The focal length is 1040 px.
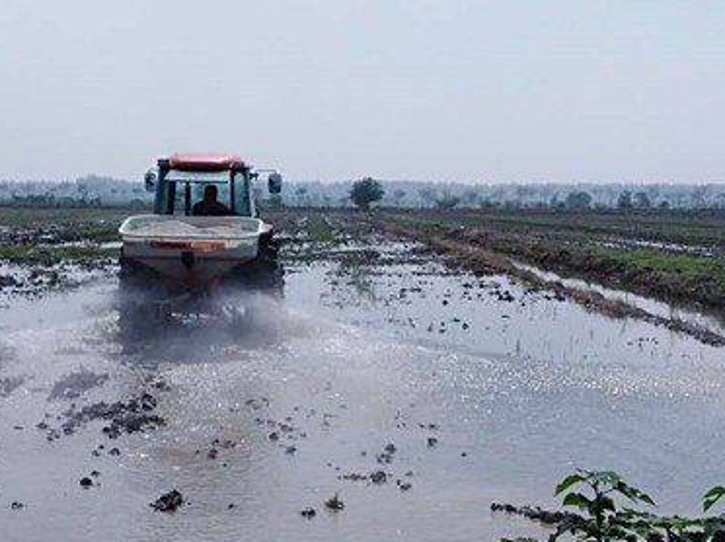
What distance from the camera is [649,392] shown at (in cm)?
1455

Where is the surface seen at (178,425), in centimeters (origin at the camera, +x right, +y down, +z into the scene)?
(-205, 173, 1134)

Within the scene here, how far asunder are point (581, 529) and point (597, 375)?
12.3m

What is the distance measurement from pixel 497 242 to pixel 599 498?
134 ft

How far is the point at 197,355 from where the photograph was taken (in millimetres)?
15955

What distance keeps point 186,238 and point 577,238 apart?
31988mm

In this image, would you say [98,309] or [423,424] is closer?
[423,424]

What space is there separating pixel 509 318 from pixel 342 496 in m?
13.0

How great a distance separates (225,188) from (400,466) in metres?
11.9

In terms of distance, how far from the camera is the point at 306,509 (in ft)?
27.9

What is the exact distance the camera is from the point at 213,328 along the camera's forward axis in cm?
1877

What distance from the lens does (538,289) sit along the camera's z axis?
27493 millimetres

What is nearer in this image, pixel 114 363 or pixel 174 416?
pixel 174 416

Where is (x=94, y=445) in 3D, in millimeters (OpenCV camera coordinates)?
(-2740, 1787, 10331)

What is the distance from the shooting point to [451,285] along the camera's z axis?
2831 centimetres

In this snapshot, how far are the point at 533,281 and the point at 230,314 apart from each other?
11.8 m

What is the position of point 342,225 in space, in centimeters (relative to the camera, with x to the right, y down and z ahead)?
(-133, -286, 6580)

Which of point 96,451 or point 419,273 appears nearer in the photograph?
point 96,451

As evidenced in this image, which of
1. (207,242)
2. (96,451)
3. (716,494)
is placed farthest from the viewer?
(207,242)

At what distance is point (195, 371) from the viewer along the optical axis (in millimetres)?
14647

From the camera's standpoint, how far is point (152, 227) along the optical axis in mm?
19203

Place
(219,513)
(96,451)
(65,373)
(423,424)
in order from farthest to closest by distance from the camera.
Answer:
(65,373) → (423,424) → (96,451) → (219,513)

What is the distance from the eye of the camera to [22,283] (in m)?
25.9
